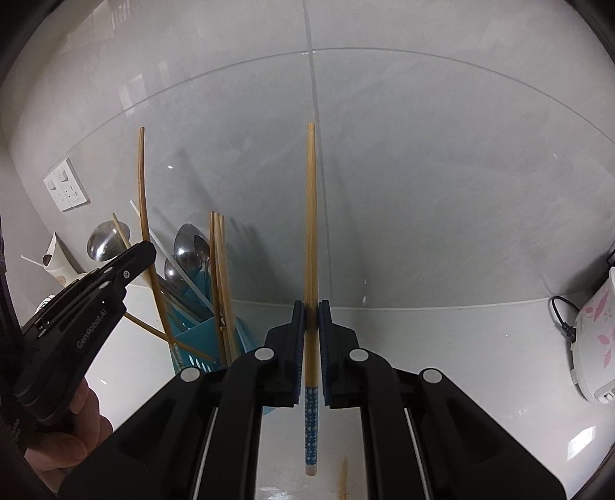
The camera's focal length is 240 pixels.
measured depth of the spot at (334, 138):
17.9cm.
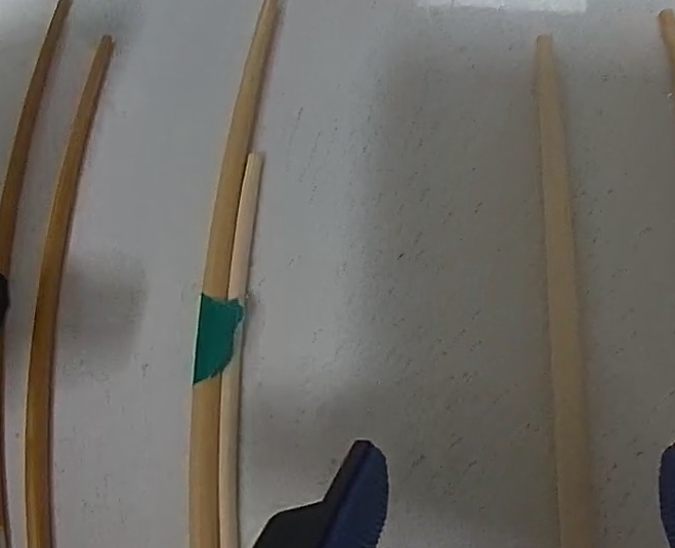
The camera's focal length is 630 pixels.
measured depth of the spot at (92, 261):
18.1cm.
